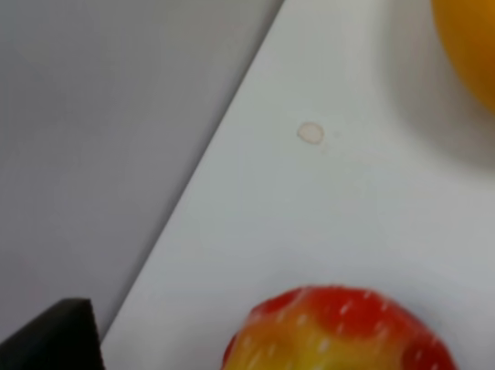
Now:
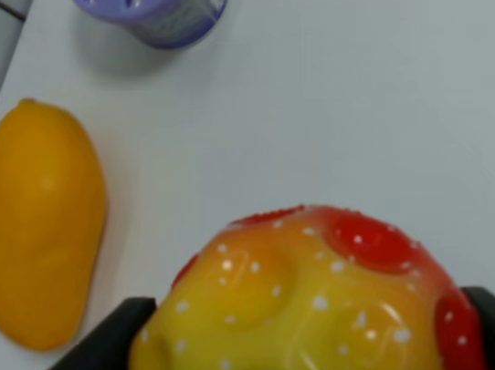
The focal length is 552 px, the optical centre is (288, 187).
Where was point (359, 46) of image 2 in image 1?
out of view
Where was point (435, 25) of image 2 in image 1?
out of view
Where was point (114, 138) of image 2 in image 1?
out of view
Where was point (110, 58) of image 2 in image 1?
out of view
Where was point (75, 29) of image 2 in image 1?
out of view
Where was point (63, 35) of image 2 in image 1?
out of view
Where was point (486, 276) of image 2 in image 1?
out of view
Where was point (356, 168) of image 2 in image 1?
out of view
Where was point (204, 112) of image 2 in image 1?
out of view
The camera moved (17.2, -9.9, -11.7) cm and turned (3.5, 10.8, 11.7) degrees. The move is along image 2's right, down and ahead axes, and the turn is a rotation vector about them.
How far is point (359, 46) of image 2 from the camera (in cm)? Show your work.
Same point in image 1: out of view, so can't triangulate
Estimated depth ~ 27.5 cm
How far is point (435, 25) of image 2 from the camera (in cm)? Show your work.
Same point in image 1: out of view, so can't triangulate
Estimated depth ~ 26.7 cm
